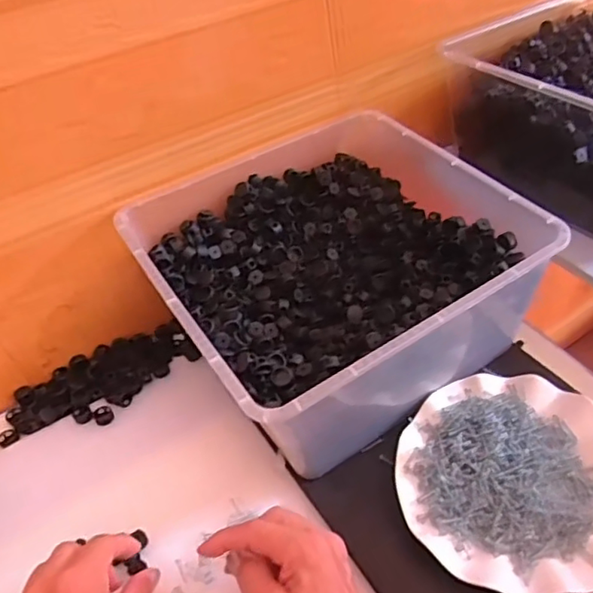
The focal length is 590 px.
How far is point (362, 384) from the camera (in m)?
0.490
